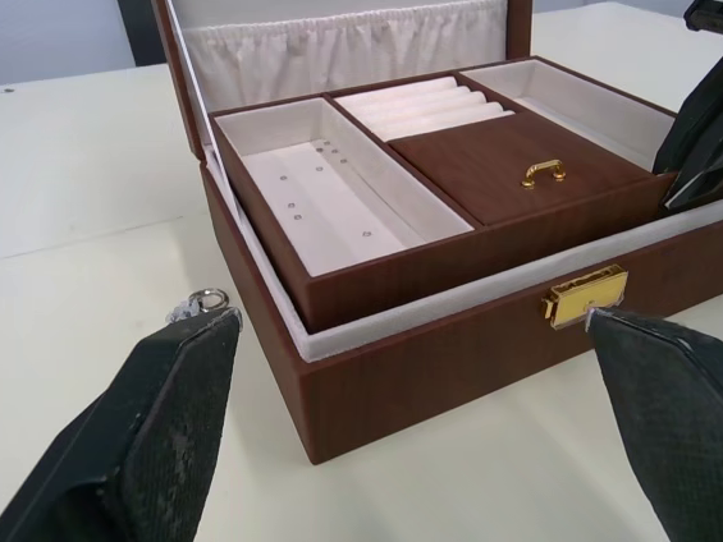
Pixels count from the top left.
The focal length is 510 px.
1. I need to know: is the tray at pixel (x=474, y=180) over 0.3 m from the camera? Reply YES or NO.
NO.
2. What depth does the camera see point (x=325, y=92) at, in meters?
Approximately 0.292 m.
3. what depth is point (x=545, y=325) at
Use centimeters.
Approximately 19.7 cm.
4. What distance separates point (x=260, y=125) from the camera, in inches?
Approximately 10.9 in.
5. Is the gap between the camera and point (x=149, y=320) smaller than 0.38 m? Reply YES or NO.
YES.
